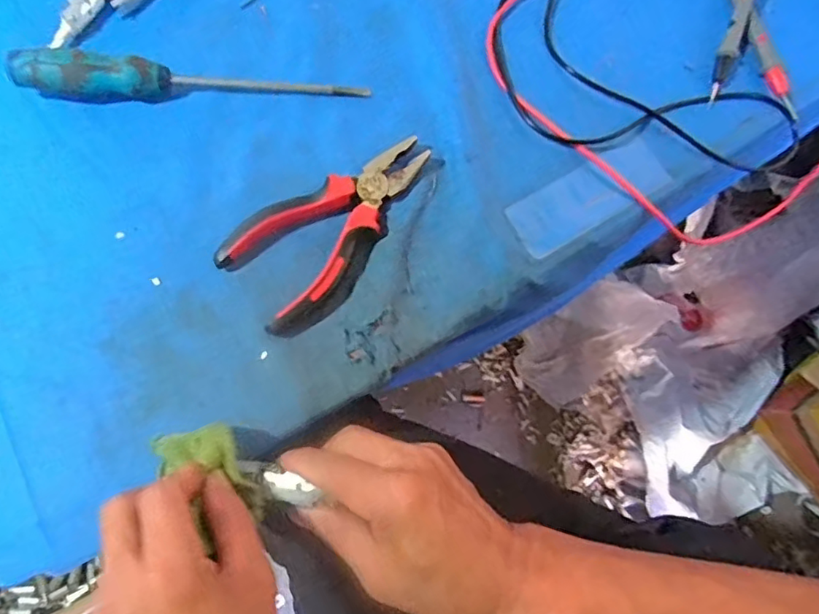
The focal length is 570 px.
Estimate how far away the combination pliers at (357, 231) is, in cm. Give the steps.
Edge pixels: (233, 271), (408, 137)
Physical size across the view ≈ 14.8 cm
Size in the image = √((408 − 233)² + (271 − 137)²) = 220 px
Depth = focal length × physical size ÷ size in the image = 570 × 14.8 ÷ 220 = 38.3 cm
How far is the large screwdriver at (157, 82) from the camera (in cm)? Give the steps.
Edge pixels: (6, 54), (370, 96)
Physical size across the view ≈ 25.9 cm
Size in the image = √((370 − 6)² + (96 − 54)²) = 366 px
Depth = focal length × physical size ÷ size in the image = 570 × 25.9 ÷ 366 = 40.3 cm
